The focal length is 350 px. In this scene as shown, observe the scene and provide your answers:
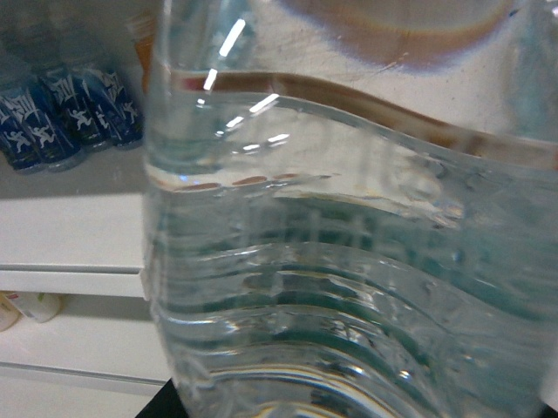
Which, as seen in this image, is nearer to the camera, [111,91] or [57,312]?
[111,91]

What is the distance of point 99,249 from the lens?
408 mm

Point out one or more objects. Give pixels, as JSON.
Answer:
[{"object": "water", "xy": [349, 260]}]

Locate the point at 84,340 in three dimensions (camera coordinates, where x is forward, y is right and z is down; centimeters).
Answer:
(68.8, -40.5, 24.4)

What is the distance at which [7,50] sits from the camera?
1.660ft

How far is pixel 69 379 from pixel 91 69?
0.55 metres

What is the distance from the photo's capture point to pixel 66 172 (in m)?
0.59

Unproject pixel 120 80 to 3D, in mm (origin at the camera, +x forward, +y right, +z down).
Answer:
(567, -273, -227)

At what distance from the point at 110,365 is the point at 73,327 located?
5.94 inches

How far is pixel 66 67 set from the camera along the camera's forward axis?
53.9cm

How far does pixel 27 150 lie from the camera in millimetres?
593

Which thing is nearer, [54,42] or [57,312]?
[54,42]

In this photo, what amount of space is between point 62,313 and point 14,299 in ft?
0.31

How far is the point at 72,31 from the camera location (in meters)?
0.52

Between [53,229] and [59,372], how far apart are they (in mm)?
355

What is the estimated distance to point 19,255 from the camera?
42.9 cm

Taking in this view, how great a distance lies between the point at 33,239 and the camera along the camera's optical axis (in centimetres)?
45.4
